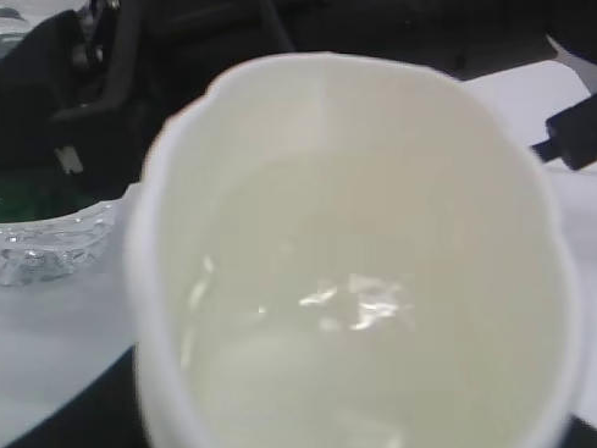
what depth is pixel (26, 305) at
21.9 cm
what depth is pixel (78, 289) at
22.7 cm
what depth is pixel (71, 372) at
19.4 cm
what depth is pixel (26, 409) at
18.2 cm
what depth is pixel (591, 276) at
24.6 cm
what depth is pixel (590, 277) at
24.5 cm
